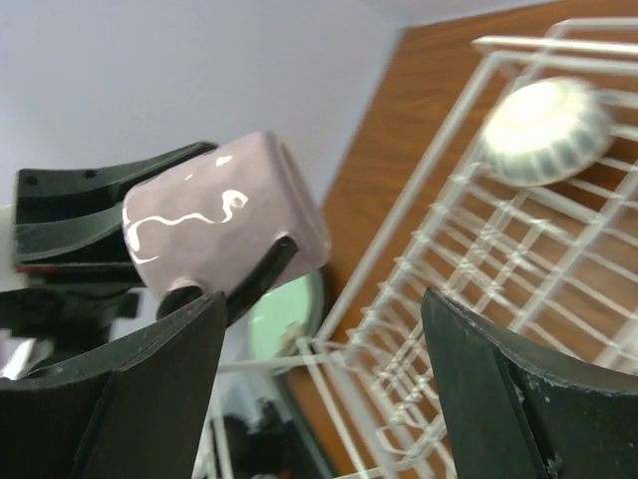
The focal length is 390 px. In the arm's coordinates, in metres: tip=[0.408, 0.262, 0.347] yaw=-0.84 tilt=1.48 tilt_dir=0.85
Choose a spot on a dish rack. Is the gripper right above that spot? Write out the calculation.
Dish rack: at (541, 259)
Where the gripper would land: (625, 394)
Error right in the image ≈ -0.029 m
Error up in the image ≈ 0.137 m
Image right, in the arm's axes = (cos(yaw), sin(yaw)) = (cos(-0.84), sin(-0.84)) = (0.667, -0.745)
Image up, in the arm's axes = (-sin(yaw), cos(yaw)) = (0.745, 0.667)
Move = error right × image right + error up × image up = -0.029 × (0.667, -0.745) + 0.137 × (0.745, 0.667) = (0.083, 0.113) m
Target = tip + move = (0.408, 0.262) + (0.083, 0.113) = (0.491, 0.375) m
Distance to move = √(0.083² + 0.113²) = 0.140 m
Lined up (within 0.02 m)? 0.140 ≥ 0.02, so no
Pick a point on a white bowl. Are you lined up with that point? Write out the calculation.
White bowl: at (548, 132)
Where the gripper would land: (625, 394)
Error right in the image ≈ 0.044 m (measured in the arm's xy plane; from this camera angle, the point appears left of the landing spot)
Error up in the image ≈ 0.199 m
Image right, in the arm's axes = (cos(yaw), sin(yaw)) = (cos(-0.84), sin(-0.84)) = (0.667, -0.745)
Image up, in the arm's axes = (-sin(yaw), cos(yaw)) = (0.745, 0.667)
Move = error right × image right + error up × image up = 0.044 × (0.667, -0.745) + 0.199 × (0.745, 0.667) = (0.178, 0.100) m
Target = tip + move = (0.408, 0.262) + (0.178, 0.100) = (0.586, 0.362) m
Distance to move = √(0.178² + 0.100²) = 0.204 m
Lined up (within 0.02 m)? 0.204 ≥ 0.02, so no
